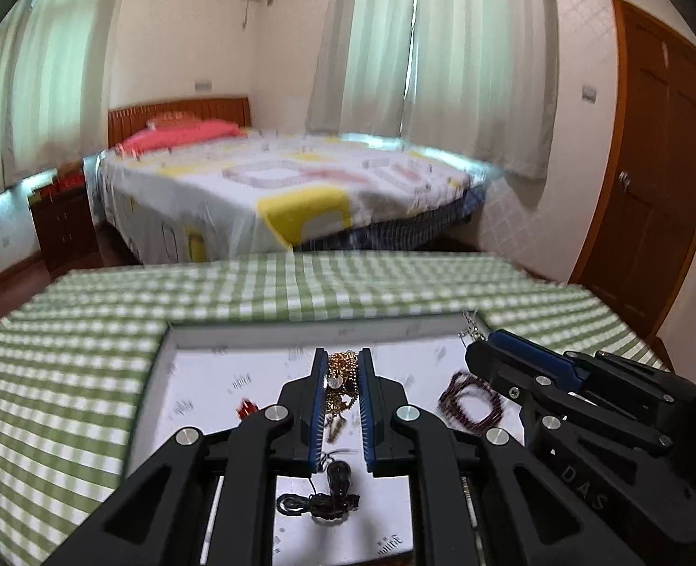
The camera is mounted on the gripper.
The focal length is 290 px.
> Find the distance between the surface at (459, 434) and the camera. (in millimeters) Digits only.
71
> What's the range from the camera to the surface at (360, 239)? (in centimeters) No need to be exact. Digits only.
64
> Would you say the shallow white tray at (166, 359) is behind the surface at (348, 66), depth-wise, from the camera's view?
No
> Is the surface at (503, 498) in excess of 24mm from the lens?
Yes
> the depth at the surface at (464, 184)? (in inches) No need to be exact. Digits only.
50
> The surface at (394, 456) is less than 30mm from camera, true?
No
